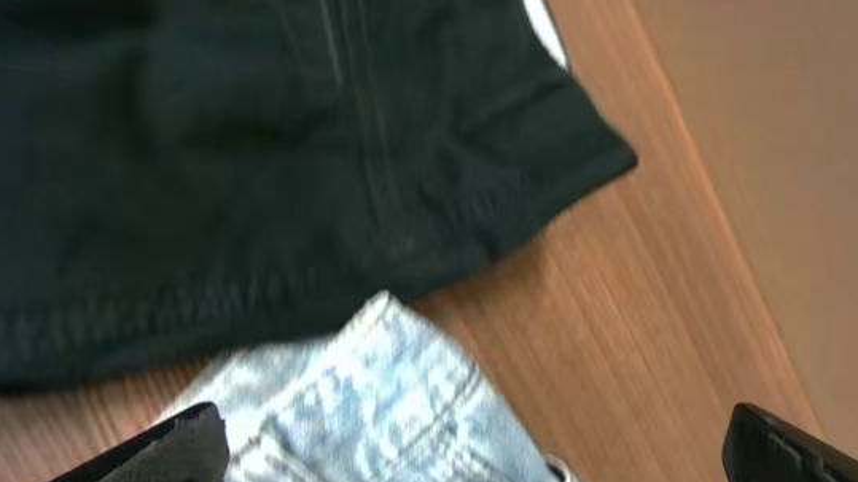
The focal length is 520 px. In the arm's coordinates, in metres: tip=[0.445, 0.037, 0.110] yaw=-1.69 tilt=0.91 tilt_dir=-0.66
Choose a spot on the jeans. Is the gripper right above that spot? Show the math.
Jeans: pixel (381, 444)
Going straight down, the gripper lands at: (328, 419)
Gap right in the picture ~ 0.017 m
Gap up in the picture ~ -0.008 m
Picture right, in the arm's axes = (cos(yaw), sin(yaw)) = (cos(-1.69), sin(-1.69)) = (-0.119, -0.993)
Picture up, in the arm's axes = (-sin(yaw), cos(yaw)) = (0.993, -0.119)
Move = gap right * picture right + gap up * picture up = 0.017 * (-0.119, -0.993) + (-0.008) * (0.993, -0.119) = (-0.010, -0.016) m
Target = tip + move = (0.445, 0.037) + (-0.010, -0.016) = (0.435, 0.021) m
Length of the move = sqrt((-0.010)**2 + (-0.016)**2) = 0.019 m
Lined up (within 0.02 m)? 0.019 < 0.02, so yes
